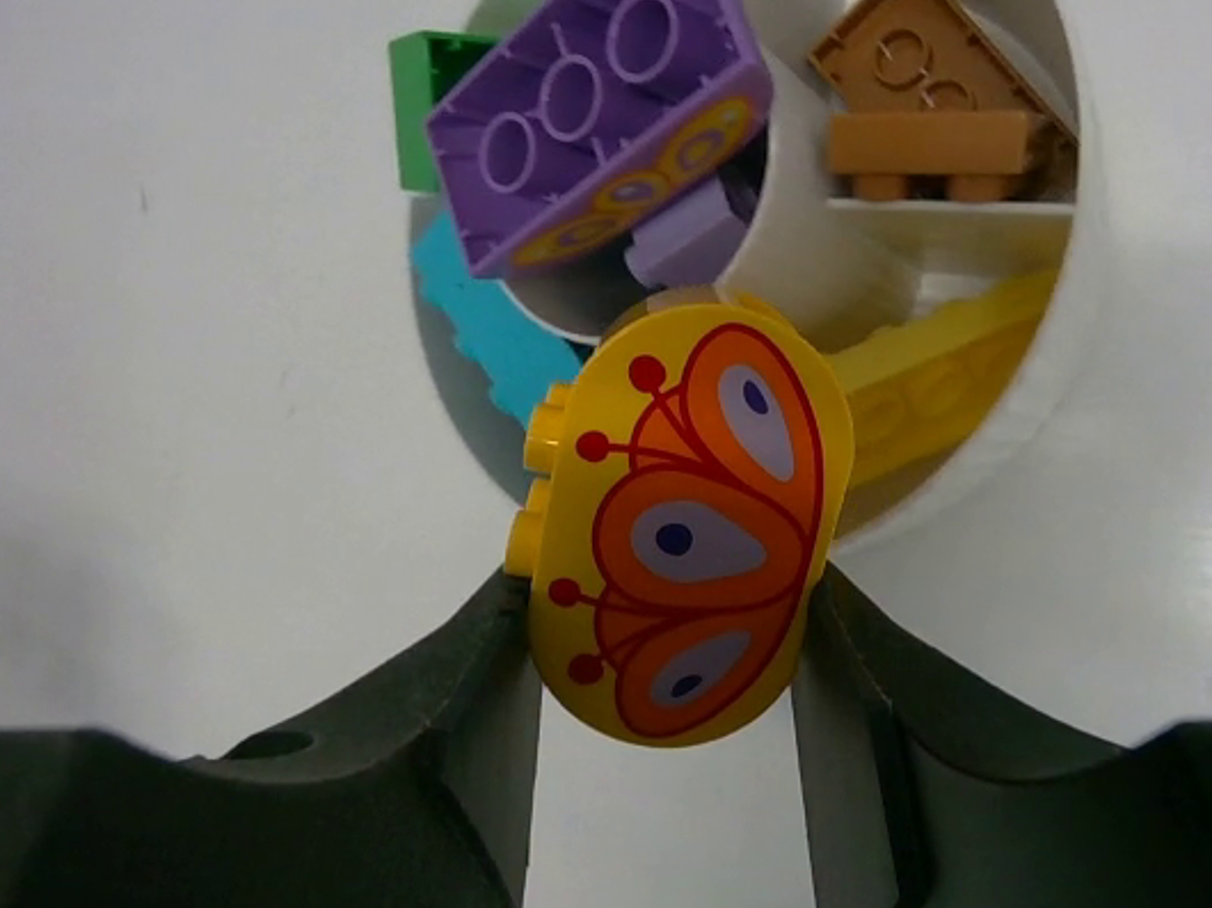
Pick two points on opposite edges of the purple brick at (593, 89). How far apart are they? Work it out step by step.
Real size ≈ 3.6 cm
Edges: (526, 22), (690, 188)
Size in the image = √((690 − 526)² + (188 − 22)²) = 233 px
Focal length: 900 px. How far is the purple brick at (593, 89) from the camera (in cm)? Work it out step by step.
Distance = focal length × real size ÷ size in the image = 900 × 3.6 ÷ 233 = 13.9 cm
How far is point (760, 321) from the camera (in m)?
0.120
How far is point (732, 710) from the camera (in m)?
0.130
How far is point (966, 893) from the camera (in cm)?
5.6
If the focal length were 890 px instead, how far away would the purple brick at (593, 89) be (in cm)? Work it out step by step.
Distance = focal length × real size ÷ size in the image = 890 × 3.6 ÷ 233 = 13.8 cm
